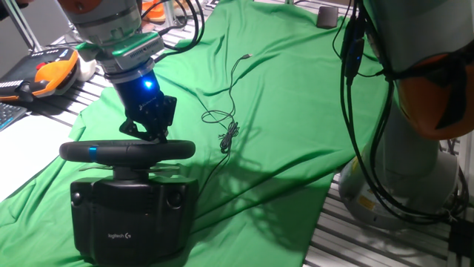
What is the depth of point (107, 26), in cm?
50.6
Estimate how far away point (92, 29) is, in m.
0.51
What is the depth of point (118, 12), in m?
0.51
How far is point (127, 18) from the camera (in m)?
0.52
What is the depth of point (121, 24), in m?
0.52
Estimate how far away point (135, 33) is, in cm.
56.8
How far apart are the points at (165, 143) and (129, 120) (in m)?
0.10
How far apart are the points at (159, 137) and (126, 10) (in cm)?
25.0
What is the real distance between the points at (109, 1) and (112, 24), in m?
0.03
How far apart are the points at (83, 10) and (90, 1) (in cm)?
2.0
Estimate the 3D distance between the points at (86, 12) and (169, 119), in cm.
25.2
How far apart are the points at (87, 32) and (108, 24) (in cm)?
3.8
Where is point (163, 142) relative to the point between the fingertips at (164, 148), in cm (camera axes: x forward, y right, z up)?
-0.5, -0.1, 1.2
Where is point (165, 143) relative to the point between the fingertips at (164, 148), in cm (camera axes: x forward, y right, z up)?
-0.9, 0.5, 1.1
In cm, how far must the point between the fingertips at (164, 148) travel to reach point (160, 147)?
1.8
